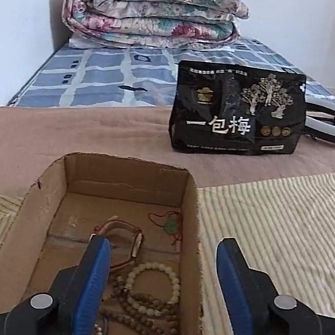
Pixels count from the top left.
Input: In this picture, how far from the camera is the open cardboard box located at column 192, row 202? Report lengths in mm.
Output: 321
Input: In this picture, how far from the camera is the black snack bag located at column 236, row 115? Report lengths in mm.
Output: 483
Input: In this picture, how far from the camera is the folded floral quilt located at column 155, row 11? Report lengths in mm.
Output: 1060
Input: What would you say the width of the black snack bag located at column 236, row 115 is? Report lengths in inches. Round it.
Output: 6
